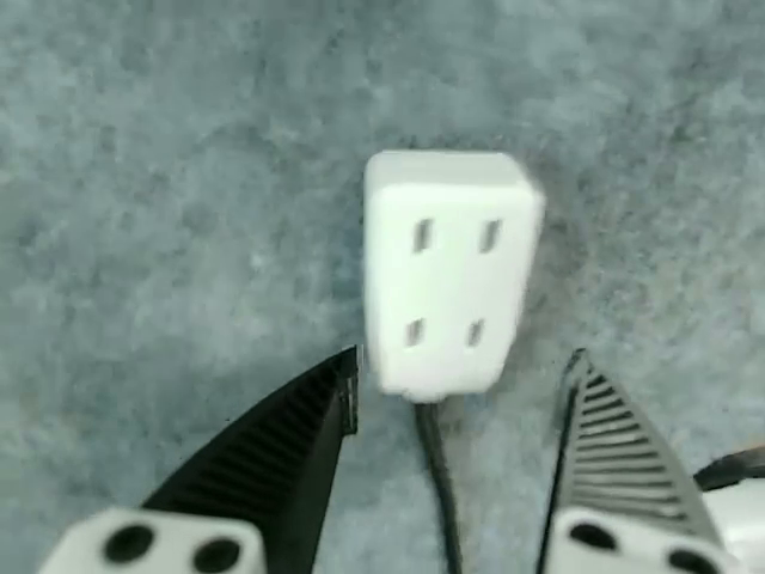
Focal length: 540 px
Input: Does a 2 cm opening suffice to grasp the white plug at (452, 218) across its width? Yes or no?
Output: no
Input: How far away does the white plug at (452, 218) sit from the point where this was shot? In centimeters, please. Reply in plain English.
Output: Along the camera's viewing axis, the white plug at (452, 218) is 9.5 cm out.
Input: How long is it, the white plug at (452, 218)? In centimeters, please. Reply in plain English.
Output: Lengthwise, the white plug at (452, 218) comes in at around 5.0 cm.
